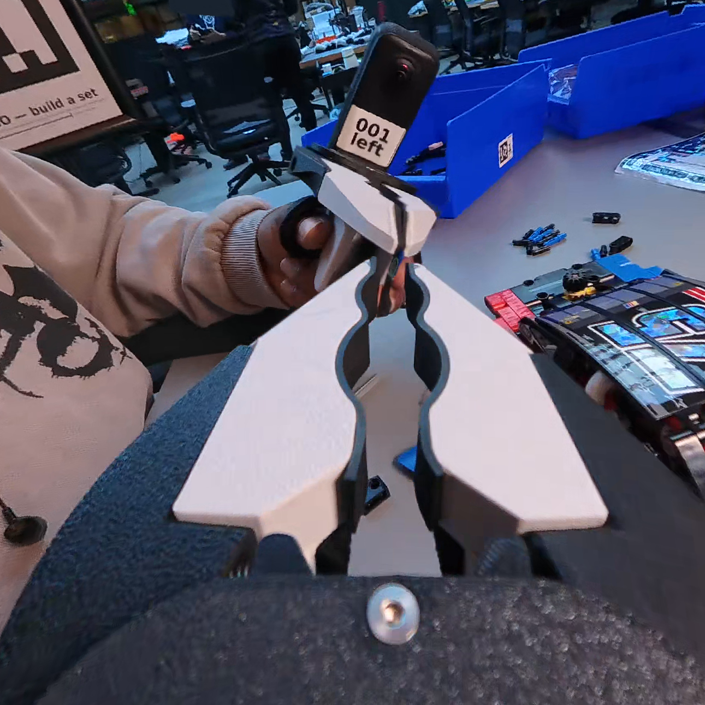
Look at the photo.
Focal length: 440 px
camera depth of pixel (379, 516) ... 226 mm
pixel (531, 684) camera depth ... 47 mm
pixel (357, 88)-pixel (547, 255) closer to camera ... pixel (357, 88)
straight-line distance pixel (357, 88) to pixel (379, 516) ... 247 mm
